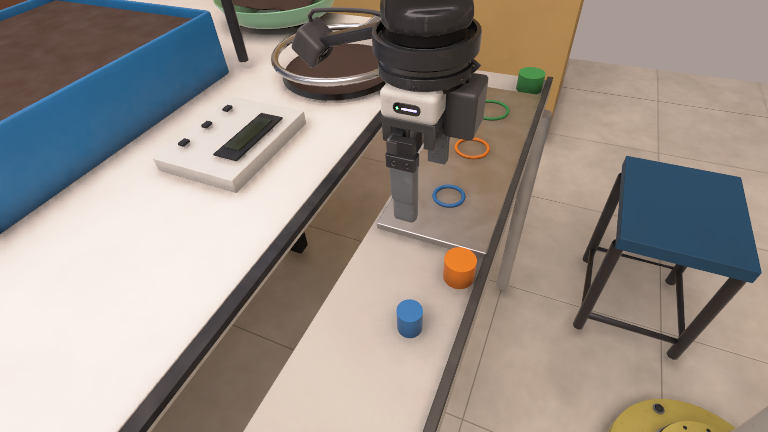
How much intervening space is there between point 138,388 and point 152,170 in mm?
413

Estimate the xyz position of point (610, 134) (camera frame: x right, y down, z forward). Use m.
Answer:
(1.008, -0.363, 1.914)

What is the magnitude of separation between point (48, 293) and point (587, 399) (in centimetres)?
116.3

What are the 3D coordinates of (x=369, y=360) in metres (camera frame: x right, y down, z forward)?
(-0.016, 0.162, 0.482)

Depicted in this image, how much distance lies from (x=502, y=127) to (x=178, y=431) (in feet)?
3.512

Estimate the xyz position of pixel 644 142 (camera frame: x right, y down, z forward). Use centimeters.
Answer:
(112.7, -31.8, 186.0)

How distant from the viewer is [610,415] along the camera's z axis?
3.518 feet

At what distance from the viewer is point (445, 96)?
11.10 inches

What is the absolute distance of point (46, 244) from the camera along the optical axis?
0.637 metres

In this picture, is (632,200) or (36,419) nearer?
(36,419)

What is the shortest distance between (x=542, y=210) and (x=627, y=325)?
550 millimetres

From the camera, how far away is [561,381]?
1.139 meters

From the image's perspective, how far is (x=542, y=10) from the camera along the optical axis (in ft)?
5.022

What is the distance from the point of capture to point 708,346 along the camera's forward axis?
3.898ft

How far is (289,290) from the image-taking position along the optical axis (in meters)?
1.392

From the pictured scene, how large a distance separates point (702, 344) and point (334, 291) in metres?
1.173

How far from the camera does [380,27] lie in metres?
0.290

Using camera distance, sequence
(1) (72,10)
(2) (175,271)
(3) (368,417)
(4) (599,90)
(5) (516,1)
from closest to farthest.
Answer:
(3) (368,417) → (2) (175,271) → (1) (72,10) → (5) (516,1) → (4) (599,90)

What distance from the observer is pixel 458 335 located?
1.605 ft

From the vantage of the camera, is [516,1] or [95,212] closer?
[95,212]

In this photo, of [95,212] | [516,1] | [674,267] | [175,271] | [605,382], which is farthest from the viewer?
[516,1]

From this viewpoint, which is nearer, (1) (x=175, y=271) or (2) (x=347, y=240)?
(1) (x=175, y=271)

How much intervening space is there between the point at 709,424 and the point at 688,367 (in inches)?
6.89
